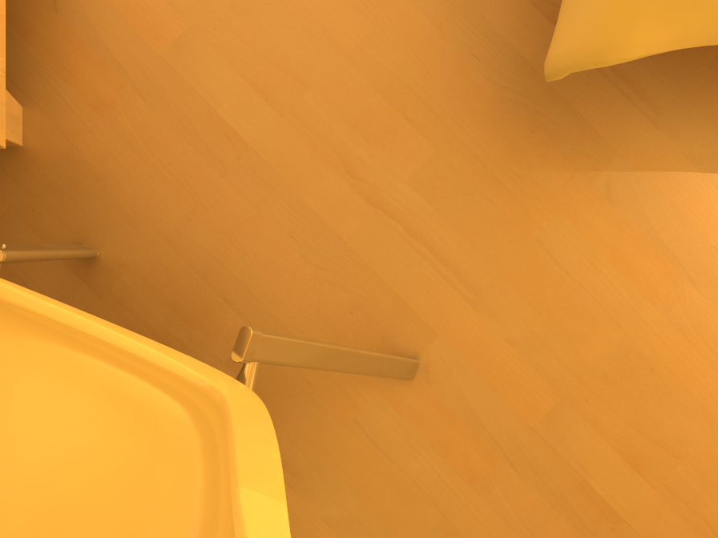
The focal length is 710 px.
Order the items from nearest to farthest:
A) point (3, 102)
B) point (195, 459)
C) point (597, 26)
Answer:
point (195, 459)
point (597, 26)
point (3, 102)

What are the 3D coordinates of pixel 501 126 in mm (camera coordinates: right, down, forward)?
(216, -217, 1087)

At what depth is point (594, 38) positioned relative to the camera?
2.39 ft

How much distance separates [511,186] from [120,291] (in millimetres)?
614

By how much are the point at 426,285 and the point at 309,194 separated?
23 centimetres

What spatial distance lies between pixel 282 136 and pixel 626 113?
0.52 meters

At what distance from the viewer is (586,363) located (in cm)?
108

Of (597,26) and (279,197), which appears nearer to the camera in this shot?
(597,26)

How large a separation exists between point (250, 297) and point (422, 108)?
388 millimetres

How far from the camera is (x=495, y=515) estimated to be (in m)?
1.07

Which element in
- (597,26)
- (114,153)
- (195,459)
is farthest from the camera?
(114,153)

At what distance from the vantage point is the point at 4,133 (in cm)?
97

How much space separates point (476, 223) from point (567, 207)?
141mm

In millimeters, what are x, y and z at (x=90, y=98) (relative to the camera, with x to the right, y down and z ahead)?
(-407, -260, 1078)

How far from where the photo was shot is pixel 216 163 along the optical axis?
3.54ft

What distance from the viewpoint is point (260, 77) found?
1.08 meters

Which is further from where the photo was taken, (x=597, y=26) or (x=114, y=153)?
(x=114, y=153)

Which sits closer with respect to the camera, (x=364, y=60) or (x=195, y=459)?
(x=195, y=459)

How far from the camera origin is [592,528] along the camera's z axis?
108 cm

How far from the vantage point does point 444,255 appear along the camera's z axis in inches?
42.6

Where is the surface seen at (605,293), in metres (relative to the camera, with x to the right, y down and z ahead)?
(0.37, 0.04, 1.08)

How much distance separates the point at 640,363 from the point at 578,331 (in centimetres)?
11

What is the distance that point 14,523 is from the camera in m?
0.65
